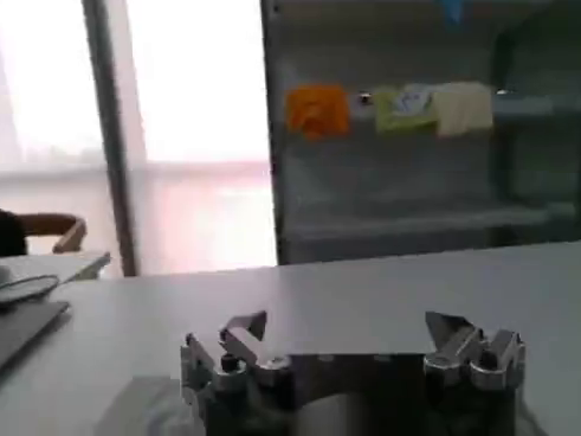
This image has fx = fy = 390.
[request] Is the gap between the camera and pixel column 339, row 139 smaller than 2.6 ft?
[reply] No
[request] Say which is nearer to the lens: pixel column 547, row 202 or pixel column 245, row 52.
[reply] pixel column 547, row 202
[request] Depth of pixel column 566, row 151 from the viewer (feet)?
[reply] 4.8
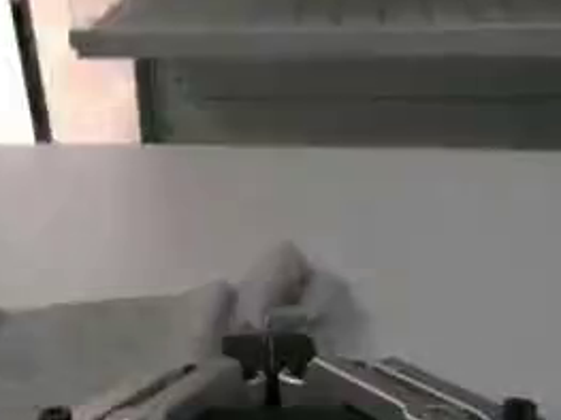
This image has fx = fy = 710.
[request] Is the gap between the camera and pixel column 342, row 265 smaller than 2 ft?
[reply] Yes
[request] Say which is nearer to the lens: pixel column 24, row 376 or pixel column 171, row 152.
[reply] pixel column 24, row 376
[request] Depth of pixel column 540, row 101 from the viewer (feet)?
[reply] 4.1
